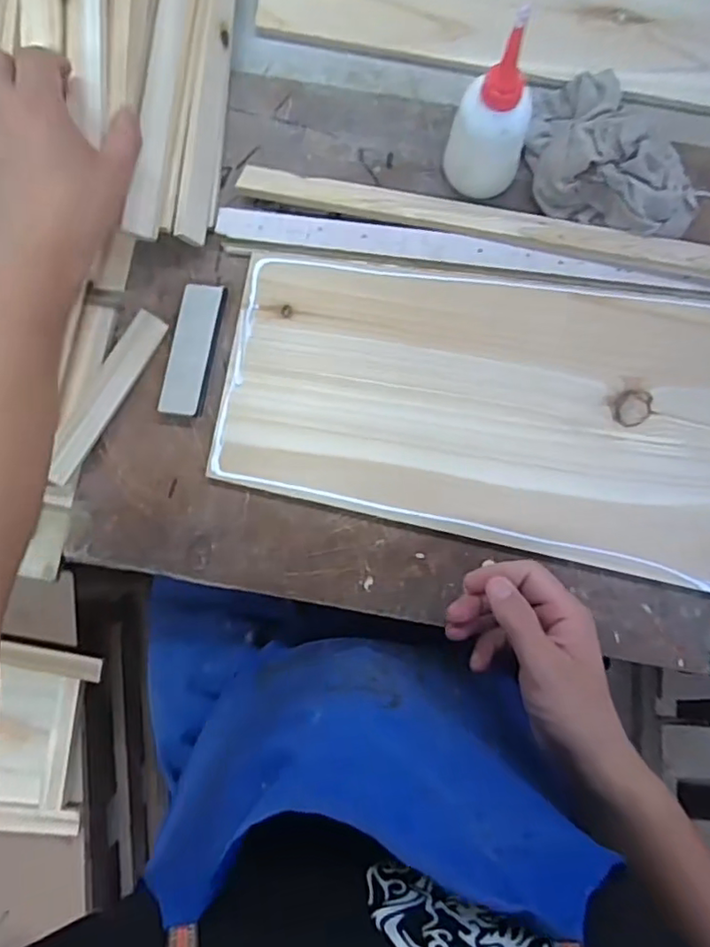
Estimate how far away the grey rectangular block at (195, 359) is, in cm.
50.9
